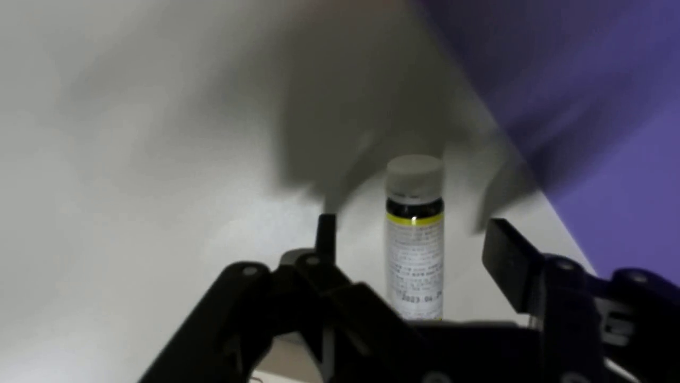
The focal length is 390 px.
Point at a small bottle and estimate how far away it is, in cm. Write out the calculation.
Position in the image: (414, 233)
Opposite edges: (386, 237), (443, 237)
Span in pixels = 443 - 386 = 57 px
Actual span ≈ 2.3 cm
Depth = focal length * actual span / span in pixels = 390 * 2.3 / 57 = 15.7 cm
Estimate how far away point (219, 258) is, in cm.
18.1
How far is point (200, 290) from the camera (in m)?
0.19
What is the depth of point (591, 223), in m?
0.18
